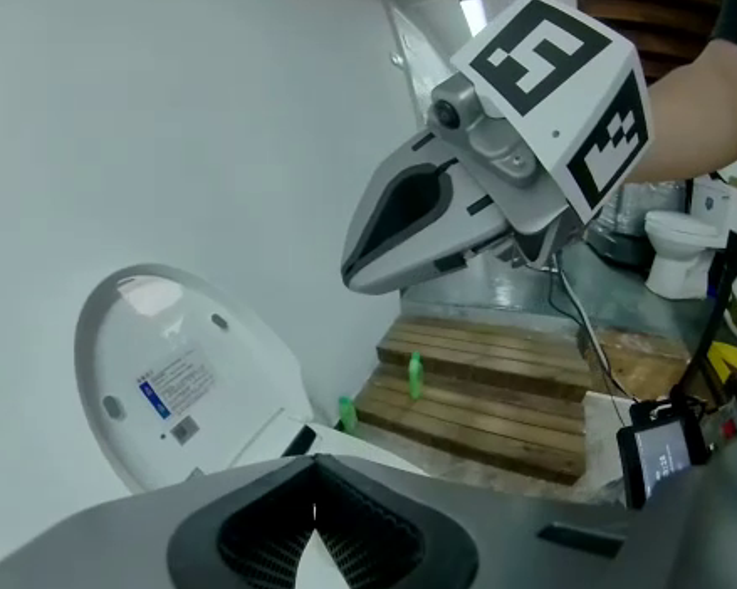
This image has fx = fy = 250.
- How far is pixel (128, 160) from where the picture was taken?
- About 35.4cm
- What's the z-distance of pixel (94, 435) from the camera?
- About 19.7cm
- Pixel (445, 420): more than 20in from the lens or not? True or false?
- True
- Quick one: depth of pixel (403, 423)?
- About 104.1cm
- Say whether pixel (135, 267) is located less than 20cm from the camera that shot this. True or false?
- False
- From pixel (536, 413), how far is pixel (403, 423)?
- About 58.3cm
